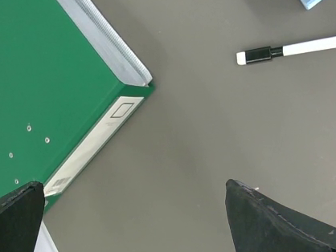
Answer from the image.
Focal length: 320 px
Question: Estimate how much forward motion is left before the fingertips come level with the green folder seen at column 23, row 75. (in inches) Roughly is fine. Use a full sentence.
Answer: The gripper's remaining advance to be level with the green folder seen at column 23, row 75 is 9 inches.

Question: Compute the lateral displacement of the green folder seen at column 23, row 75 from the center of the fingertips. (in inches) Roughly is fine. Use a full sentence.
Answer: The side offset from the fingertips to the green folder seen at column 23, row 75 works out to 5 inches left.

